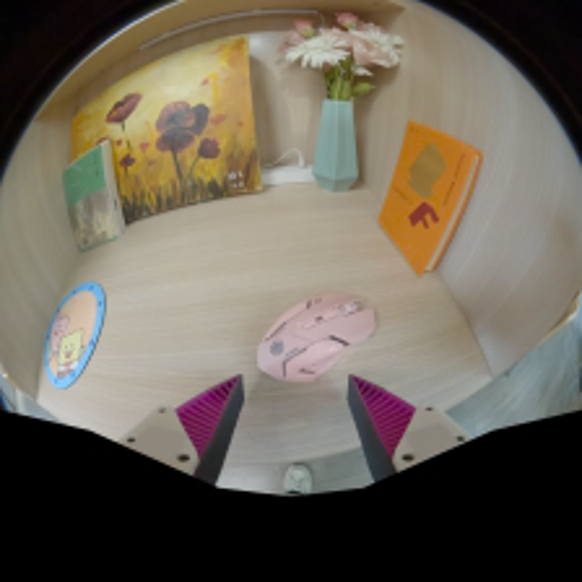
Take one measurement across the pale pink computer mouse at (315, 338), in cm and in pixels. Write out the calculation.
Physical span ≈ 6.2 cm
Endpoints: (292, 310), (334, 362)
Span in the image = √((334 − 292)² + (362 − 310)²) = 67 px
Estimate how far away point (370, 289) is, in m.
0.268
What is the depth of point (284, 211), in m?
0.390
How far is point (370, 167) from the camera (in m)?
0.413
